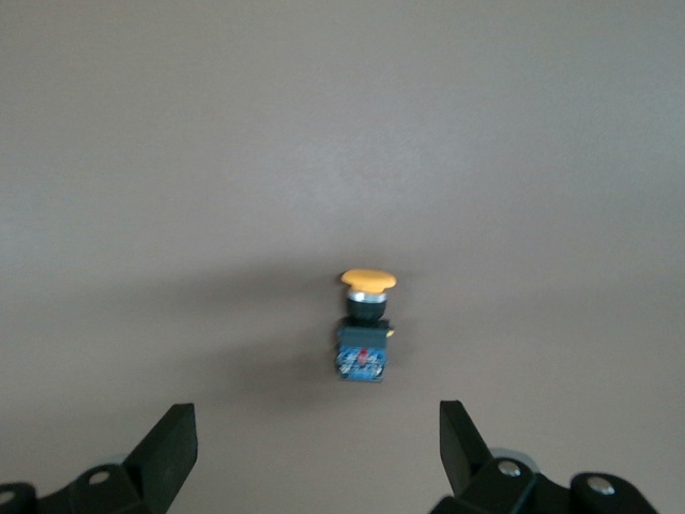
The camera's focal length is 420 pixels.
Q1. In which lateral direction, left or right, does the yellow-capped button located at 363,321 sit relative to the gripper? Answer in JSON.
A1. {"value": "right"}

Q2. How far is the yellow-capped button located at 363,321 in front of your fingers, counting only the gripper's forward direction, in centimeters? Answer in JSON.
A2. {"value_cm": 13.8}

